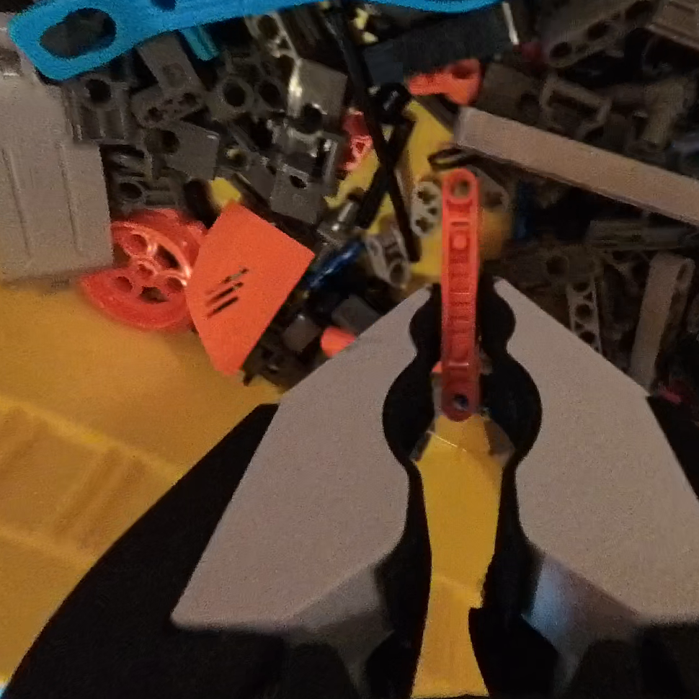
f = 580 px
[INFO] closest to lens, point (x=246, y=469) or point (x=229, y=357): point (x=246, y=469)
[INFO] distance camera to point (x=595, y=553): 3 inches
[INFO] camera depth of point (x=55, y=214): 6 inches
[INFO] lens-to-point (x=29, y=145) distance: 5 inches
